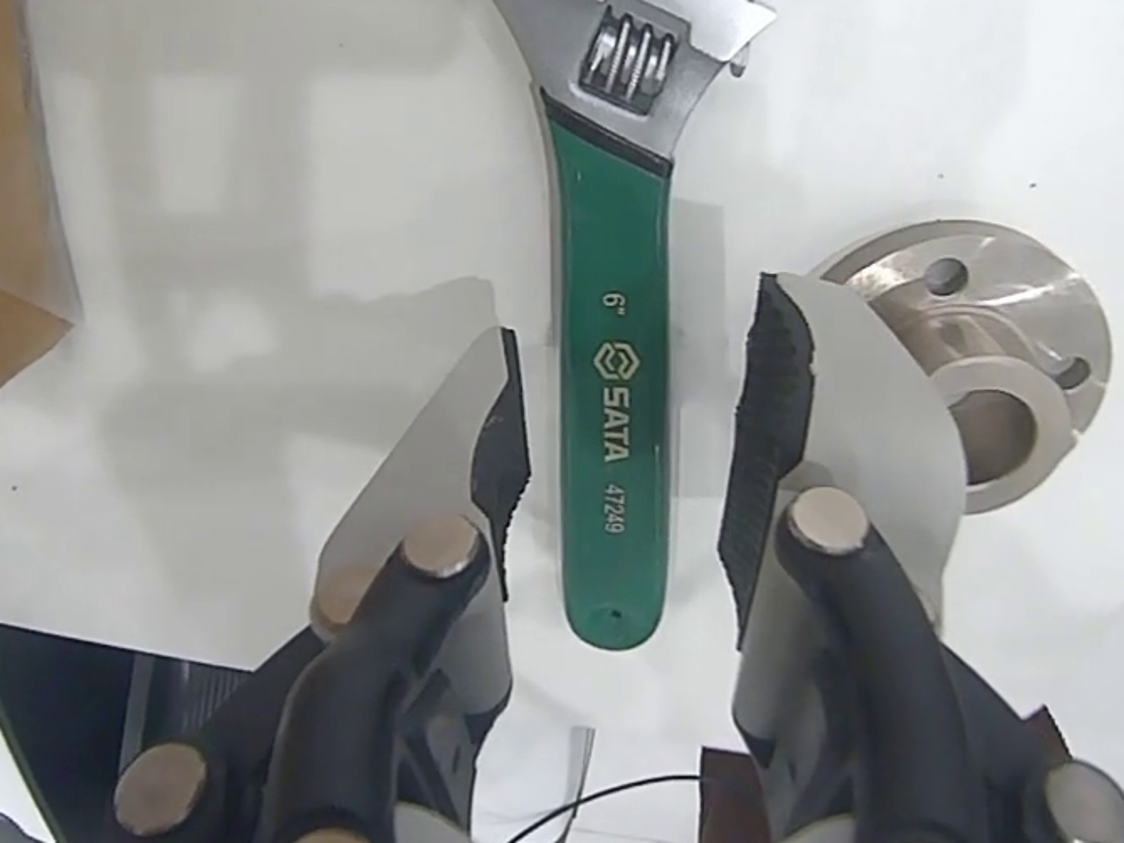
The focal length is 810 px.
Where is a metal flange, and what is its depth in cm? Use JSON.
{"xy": [1005, 326], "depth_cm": 12.8}
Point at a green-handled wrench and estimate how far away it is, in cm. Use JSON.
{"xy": [625, 31], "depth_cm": 11.4}
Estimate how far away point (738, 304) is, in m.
0.141
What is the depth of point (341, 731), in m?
0.068
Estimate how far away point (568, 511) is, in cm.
15.7
